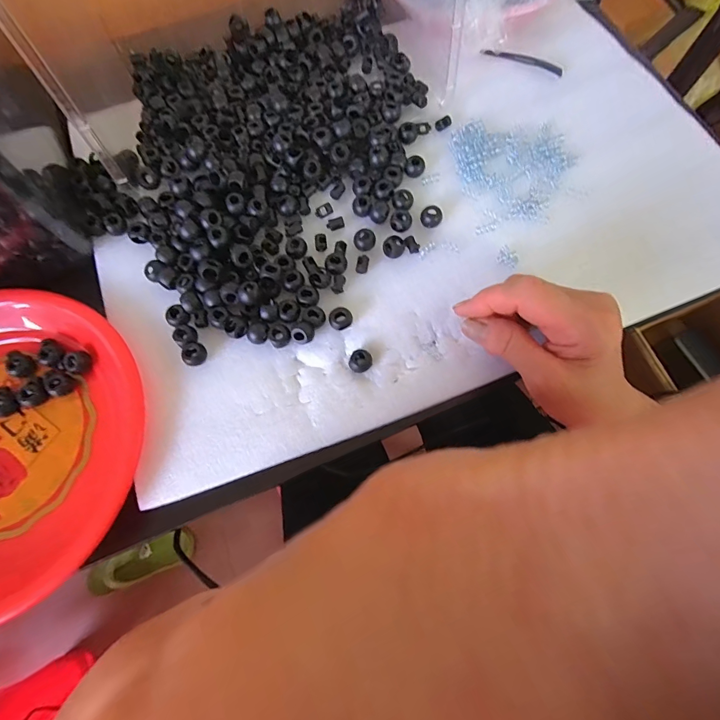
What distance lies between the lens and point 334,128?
32.7 centimetres

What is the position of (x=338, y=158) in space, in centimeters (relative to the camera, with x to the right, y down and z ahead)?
(-1.8, -17.0, 32.9)

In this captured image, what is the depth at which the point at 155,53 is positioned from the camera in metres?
0.362

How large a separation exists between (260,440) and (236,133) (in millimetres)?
265

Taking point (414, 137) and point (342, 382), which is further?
point (414, 137)

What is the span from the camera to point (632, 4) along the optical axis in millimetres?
645

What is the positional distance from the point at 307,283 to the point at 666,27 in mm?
769

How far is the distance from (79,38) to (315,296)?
31.0cm

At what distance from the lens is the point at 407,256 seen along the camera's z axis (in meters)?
0.315

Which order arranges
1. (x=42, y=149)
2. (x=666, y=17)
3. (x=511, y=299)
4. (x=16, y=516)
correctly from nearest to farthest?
(x=511, y=299), (x=16, y=516), (x=42, y=149), (x=666, y=17)

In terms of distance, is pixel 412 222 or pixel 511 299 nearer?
pixel 511 299

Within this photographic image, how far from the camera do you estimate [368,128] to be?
33.8cm

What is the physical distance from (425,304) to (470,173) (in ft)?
0.418

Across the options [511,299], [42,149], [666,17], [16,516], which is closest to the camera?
[511,299]

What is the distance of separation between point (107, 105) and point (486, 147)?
346 mm

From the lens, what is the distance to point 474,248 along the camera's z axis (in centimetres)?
31.5

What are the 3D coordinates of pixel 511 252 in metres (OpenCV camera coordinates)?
(0.121, -0.086, 0.311)

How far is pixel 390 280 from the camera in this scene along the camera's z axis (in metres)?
0.312

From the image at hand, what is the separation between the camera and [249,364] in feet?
0.976

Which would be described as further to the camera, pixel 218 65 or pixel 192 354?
pixel 218 65

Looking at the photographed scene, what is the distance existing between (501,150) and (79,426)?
1.341ft

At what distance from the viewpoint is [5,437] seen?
289mm

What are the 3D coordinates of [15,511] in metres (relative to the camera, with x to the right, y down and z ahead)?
(-0.243, 0.107, 0.275)
